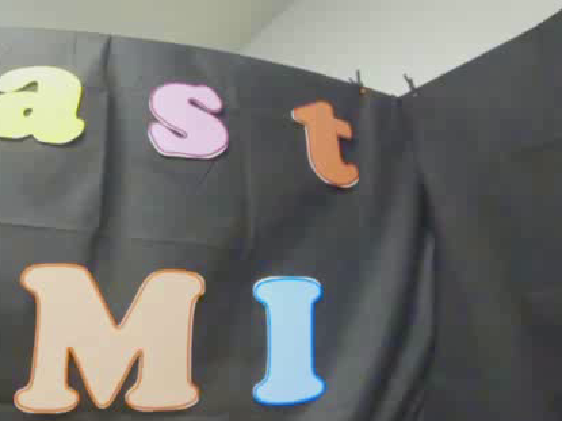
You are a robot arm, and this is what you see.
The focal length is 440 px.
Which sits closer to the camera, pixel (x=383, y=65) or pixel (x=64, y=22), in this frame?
Pixel (x=383, y=65) is closer.

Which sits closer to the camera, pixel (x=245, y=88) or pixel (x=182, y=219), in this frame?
Pixel (x=182, y=219) is closer.

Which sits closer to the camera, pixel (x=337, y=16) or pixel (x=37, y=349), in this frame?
Pixel (x=37, y=349) is closer.

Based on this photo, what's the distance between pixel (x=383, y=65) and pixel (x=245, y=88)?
Estimated: 1.0 metres.

